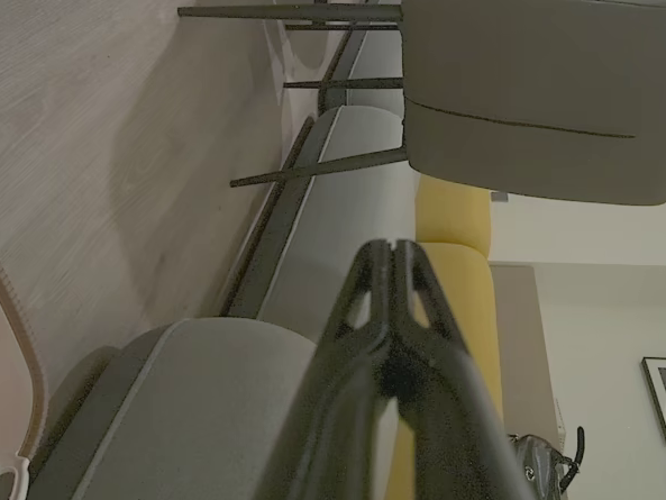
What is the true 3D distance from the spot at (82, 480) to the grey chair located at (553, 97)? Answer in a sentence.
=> distance from the spot at (82, 480) to the grey chair located at (553, 97) is roughly 85.7 cm
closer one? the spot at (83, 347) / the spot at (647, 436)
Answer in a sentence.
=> Measured from the camera, the closer of the spot at (83, 347) and the spot at (647, 436) is the spot at (83, 347).
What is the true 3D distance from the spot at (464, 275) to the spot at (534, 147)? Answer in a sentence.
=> Measured point to point, the spot at (464, 275) and the spot at (534, 147) are 117.8 cm apart.
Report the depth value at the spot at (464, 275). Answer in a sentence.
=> The distance from the camera to the spot at (464, 275) is 210.8 cm.
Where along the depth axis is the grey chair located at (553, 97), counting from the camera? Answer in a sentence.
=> The picture puts the grey chair located at (553, 97) at a depth of 89.9 cm.
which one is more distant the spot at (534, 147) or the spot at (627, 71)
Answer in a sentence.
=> Of the spot at (534, 147) and the spot at (627, 71), the more remote from the camera is the spot at (534, 147).
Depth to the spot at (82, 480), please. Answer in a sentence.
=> Along the camera's viewing axis, the spot at (82, 480) is 62.3 cm out.
